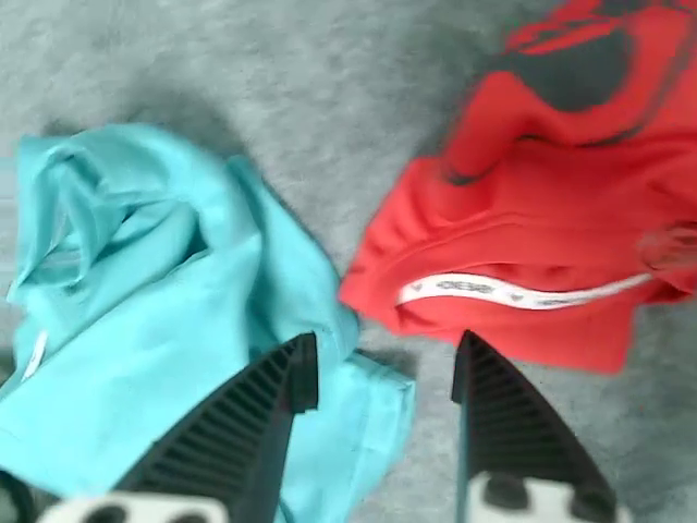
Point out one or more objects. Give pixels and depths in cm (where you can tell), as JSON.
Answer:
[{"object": "white strip", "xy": [512, 288], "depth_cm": 21.0}, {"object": "teal shirt", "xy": [164, 316], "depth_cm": 21.7}, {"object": "red shirt", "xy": [523, 251]}]

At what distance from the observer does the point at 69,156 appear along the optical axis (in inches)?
7.55

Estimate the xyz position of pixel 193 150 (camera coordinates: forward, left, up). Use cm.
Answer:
(20.6, 6.4, 4.7)

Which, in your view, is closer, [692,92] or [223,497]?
[223,497]

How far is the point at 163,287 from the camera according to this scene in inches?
8.34

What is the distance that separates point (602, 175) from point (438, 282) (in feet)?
0.264

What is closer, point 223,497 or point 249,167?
point 223,497

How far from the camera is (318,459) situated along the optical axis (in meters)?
0.250

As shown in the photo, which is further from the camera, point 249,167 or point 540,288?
point 249,167

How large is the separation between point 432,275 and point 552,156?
2.81 inches

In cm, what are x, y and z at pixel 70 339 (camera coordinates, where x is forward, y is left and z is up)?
(22.8, 12.8, -3.5)

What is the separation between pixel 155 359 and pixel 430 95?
0.562ft

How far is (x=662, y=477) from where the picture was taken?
24.2cm

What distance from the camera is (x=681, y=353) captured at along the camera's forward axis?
23.0 cm

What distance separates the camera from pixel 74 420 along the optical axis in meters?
0.221

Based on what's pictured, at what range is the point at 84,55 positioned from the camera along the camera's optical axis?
0.774 feet

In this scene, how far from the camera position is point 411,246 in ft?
0.709

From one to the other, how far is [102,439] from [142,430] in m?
0.019
